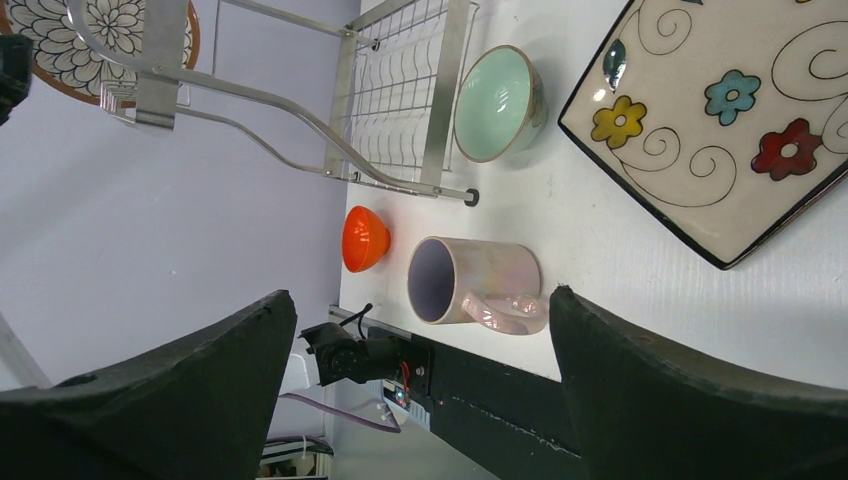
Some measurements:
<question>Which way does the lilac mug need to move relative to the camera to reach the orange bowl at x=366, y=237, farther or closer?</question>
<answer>farther</answer>
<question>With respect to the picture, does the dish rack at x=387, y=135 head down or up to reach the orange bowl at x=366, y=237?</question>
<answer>down</answer>
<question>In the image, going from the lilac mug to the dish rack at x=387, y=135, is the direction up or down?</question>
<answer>up</answer>
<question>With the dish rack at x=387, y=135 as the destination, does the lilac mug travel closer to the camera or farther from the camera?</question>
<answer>farther</answer>
